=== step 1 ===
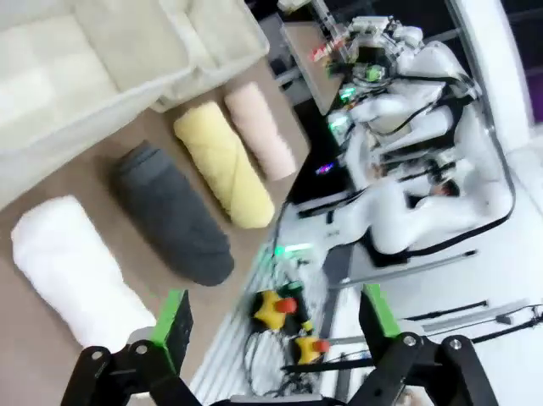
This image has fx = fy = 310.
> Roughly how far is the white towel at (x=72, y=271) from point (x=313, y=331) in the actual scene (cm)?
94.9 centimetres
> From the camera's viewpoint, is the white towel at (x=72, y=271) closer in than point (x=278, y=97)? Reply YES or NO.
YES
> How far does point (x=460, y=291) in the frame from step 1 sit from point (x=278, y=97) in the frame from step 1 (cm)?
242.2 centimetres
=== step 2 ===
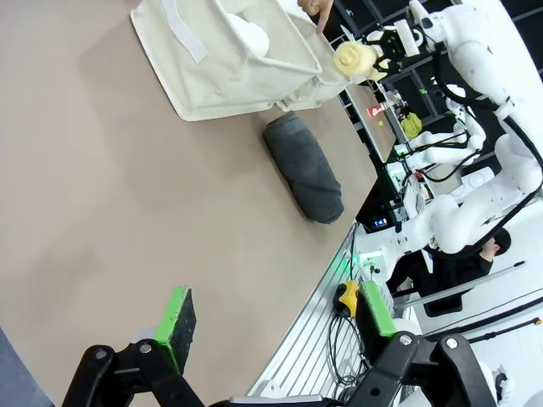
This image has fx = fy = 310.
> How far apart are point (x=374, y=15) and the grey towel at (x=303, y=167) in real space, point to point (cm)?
376.4 centimetres
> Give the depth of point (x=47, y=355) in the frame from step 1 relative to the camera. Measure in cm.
21.8 centimetres
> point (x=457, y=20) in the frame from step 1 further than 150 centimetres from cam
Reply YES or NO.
YES
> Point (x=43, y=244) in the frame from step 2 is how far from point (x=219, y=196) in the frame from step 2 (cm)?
23.5 centimetres
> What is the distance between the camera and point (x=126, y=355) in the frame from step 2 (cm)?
9.2 centimetres
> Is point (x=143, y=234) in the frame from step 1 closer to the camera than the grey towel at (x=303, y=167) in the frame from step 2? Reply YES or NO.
YES
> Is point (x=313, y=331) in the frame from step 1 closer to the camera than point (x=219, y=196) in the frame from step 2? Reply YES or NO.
NO
